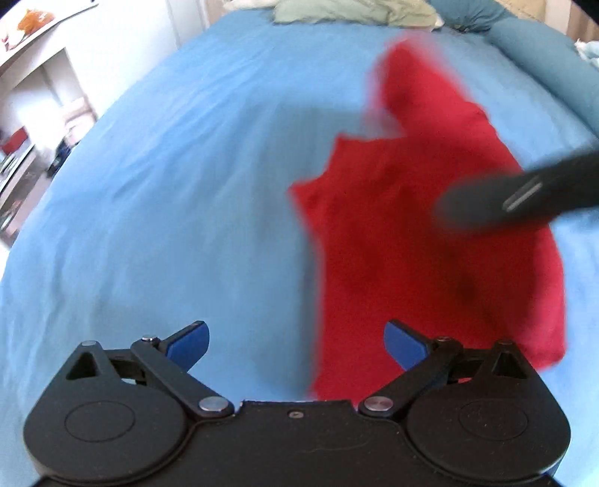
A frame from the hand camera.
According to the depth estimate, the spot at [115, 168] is 283mm from the camera.
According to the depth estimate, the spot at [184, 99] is 369mm from the camera.
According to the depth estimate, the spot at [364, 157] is 252mm from the camera.
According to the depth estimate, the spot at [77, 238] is 228mm from the camera.
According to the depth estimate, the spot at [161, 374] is 70mm from the camera.
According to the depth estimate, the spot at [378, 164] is 244mm from the camera.
